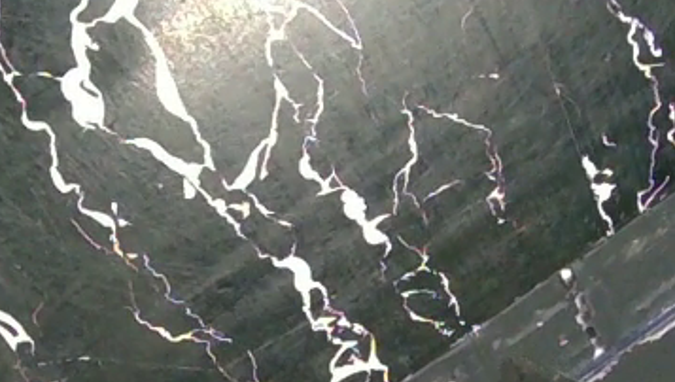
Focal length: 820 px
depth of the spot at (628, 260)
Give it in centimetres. The depth is 39.3 cm.
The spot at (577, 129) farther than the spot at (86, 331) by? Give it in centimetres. 5.4 cm farther.
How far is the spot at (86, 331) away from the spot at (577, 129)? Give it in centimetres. ~21.4 cm
